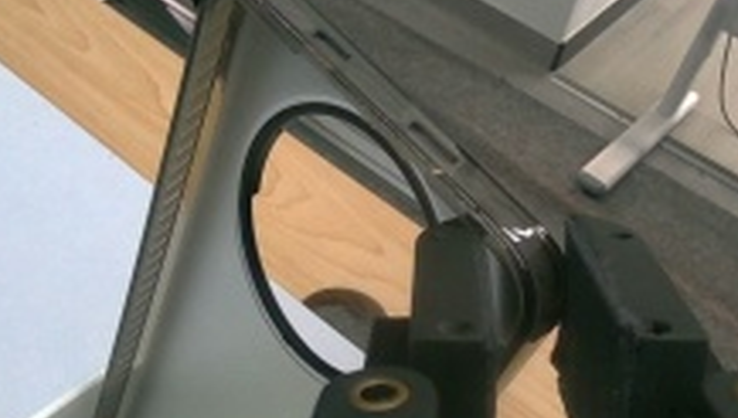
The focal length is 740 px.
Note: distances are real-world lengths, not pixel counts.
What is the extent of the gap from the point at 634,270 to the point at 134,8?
1.68m

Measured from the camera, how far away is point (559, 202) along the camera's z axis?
4.582 feet

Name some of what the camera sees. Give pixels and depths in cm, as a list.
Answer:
- case (226, 229): 16.0 cm

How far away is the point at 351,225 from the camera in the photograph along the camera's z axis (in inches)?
16.46

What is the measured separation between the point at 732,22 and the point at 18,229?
1.43 meters

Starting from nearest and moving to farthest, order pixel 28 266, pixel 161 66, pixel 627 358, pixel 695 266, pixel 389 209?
1. pixel 627 358
2. pixel 28 266
3. pixel 389 209
4. pixel 161 66
5. pixel 695 266

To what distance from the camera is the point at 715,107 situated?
1692mm

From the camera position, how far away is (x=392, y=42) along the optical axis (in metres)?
1.67

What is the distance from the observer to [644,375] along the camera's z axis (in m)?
0.07

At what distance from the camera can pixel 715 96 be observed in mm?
1724

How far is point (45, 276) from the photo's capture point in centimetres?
34.0

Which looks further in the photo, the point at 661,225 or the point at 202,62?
the point at 661,225

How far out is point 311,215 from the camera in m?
0.42

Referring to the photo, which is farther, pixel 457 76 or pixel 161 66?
pixel 457 76

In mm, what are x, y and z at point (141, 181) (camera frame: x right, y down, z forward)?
(-113, -13, 388)

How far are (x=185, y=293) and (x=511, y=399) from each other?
0.22 metres

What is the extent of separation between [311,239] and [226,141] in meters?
0.26

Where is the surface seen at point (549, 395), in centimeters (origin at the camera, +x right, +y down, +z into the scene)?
(9.0, 9.3, 35.4)
